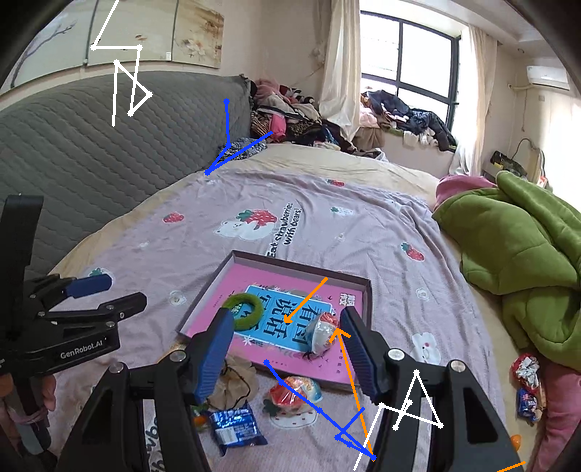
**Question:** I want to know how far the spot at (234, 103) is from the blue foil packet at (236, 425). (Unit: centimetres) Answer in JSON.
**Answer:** {"estimate_cm": 169.7}

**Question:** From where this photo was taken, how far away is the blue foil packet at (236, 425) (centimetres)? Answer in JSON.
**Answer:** {"estimate_cm": 20.6}

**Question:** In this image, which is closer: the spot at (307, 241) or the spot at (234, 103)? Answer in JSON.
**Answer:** {"estimate": "spot at (307, 241)"}

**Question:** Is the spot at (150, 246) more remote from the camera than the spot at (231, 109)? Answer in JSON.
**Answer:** {"estimate": false}

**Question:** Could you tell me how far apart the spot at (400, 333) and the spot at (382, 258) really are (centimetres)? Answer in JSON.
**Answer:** {"estimate_cm": 21.2}

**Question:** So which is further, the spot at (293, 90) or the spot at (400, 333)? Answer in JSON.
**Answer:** {"estimate": "spot at (293, 90)"}

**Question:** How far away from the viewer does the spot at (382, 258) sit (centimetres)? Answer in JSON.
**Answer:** {"estimate_cm": 51.7}

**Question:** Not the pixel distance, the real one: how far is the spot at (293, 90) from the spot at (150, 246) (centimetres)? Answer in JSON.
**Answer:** {"estimate_cm": 244.6}

